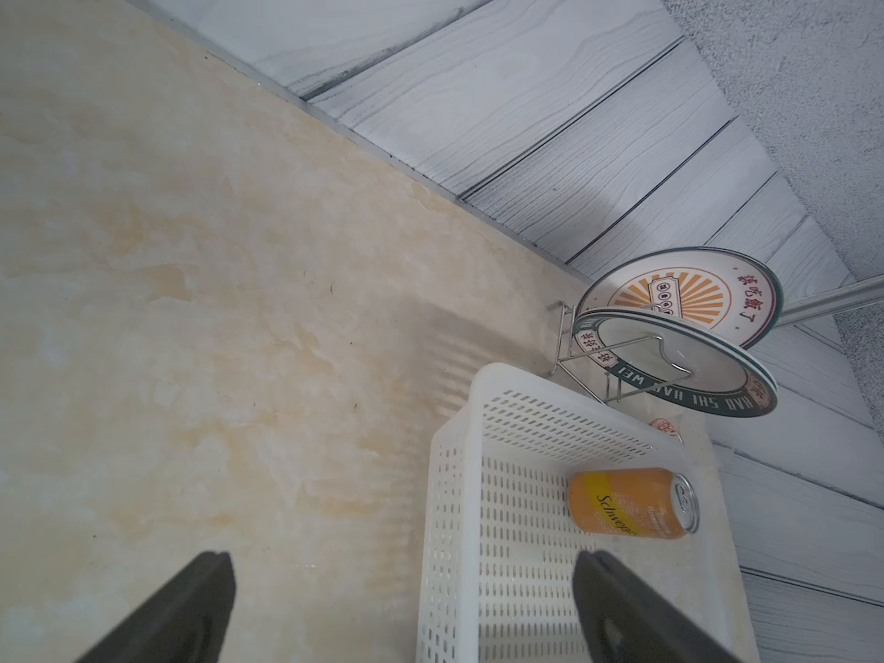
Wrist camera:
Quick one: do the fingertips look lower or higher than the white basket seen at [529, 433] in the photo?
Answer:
lower
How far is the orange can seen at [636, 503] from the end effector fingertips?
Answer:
37.4 cm
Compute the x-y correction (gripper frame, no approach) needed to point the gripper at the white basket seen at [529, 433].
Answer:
14.1 cm right / 15.7 cm down
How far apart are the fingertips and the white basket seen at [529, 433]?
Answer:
31.9 cm
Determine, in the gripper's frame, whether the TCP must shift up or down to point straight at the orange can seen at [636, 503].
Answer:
down
